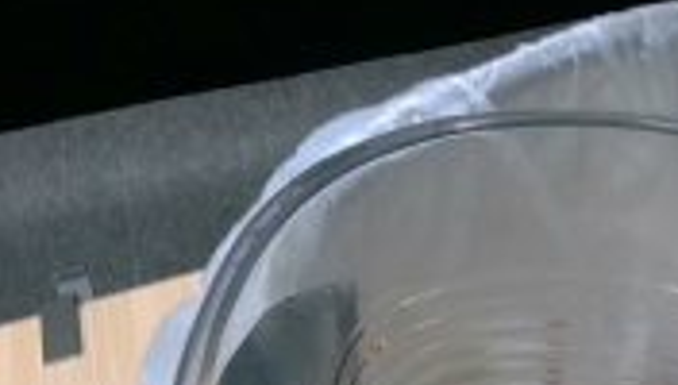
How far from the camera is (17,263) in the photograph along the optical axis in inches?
55.28

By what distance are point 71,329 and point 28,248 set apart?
37.93 inches

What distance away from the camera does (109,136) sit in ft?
5.111

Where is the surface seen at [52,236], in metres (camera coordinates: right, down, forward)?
(-0.442, 0.075, 1.430)

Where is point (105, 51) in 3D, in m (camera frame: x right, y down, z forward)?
(-0.324, -0.197, 1.317)

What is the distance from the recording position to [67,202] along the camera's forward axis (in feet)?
4.838

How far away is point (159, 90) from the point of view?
1.371m

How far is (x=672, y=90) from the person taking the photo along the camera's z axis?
0.873ft

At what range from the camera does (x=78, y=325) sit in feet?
1.692

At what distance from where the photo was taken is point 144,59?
4.334 feet

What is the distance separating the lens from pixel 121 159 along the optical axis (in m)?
1.517

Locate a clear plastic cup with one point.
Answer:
[649, 306]
